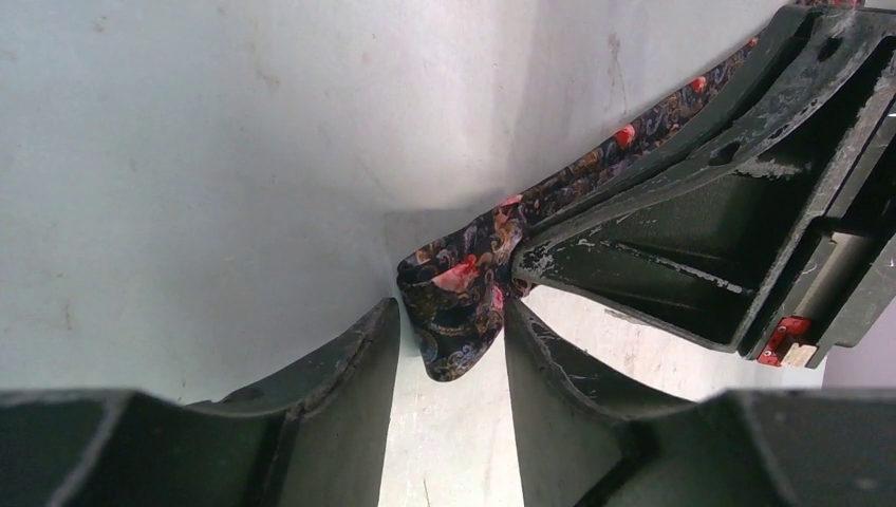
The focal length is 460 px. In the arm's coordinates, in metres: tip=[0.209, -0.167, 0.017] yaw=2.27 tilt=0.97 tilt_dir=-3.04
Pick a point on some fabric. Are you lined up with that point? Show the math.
Fabric: pixel (455, 280)
Where the gripper would land if lowered straight down: (443, 308)
Gap right in the image ≈ 0.002 m
Gap up in the image ≈ 0.010 m
Image right, in the arm's axes = (cos(yaw), sin(yaw)) = (cos(2.27), sin(2.27)) = (-0.644, 0.765)
Image up, in the arm's axes = (-sin(yaw), cos(yaw)) = (-0.765, -0.644)
Move = gap right · image right + gap up · image up = 0.002 · (-0.644, 0.765) + 0.010 · (-0.765, -0.644) = (-0.009, -0.005) m
Target = tip + move = (0.209, -0.167) + (-0.009, -0.005) = (0.200, -0.172) m
Distance to move = √((-0.009)² + (-0.005)²) = 0.010 m
Lined up (within 0.02 m)? 0.010 < 0.02, so yes
